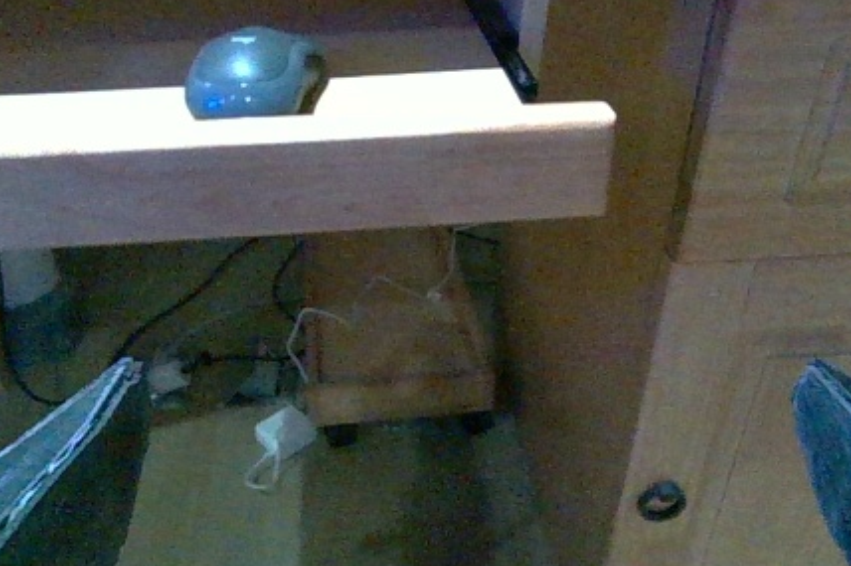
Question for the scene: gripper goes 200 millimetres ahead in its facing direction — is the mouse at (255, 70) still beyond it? Yes.
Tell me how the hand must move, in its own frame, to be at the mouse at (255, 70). Left by 70 millimetres, down by 45 millimetres, forward by 242 millimetres.
